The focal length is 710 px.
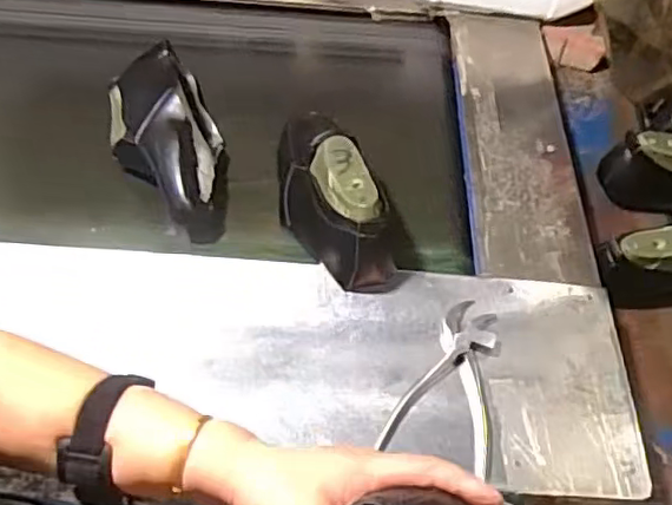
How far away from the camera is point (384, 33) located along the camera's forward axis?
1.025 metres

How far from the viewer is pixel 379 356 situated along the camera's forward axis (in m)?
0.676

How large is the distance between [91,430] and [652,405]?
57.9cm

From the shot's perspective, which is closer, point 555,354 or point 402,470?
point 402,470

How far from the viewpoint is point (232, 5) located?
102.8cm

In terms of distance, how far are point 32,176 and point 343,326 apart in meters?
0.451

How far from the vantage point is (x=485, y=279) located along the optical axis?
28.80 inches

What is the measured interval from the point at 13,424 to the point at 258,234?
39.3 centimetres

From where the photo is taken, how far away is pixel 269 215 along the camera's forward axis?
812 mm

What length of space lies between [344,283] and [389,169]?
0.207 m

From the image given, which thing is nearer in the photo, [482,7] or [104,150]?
[104,150]

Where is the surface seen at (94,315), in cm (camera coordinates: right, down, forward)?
(-24.0, 6.3, 70.4)

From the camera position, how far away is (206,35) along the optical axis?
100.5 cm

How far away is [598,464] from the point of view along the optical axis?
24.72 inches

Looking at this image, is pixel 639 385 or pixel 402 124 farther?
pixel 402 124

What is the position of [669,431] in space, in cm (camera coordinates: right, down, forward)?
(34.5, 18.5, 73.2)

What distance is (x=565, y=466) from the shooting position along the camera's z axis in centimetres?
62.6

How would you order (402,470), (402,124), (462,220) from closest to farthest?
(402,470) < (462,220) < (402,124)

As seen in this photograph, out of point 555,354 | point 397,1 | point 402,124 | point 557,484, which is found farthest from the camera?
point 397,1

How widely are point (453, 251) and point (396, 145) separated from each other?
171mm

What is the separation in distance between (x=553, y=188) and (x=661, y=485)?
0.341 meters

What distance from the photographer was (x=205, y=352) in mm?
678

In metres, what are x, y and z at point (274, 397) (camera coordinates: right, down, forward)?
(-0.057, 0.133, 0.652)
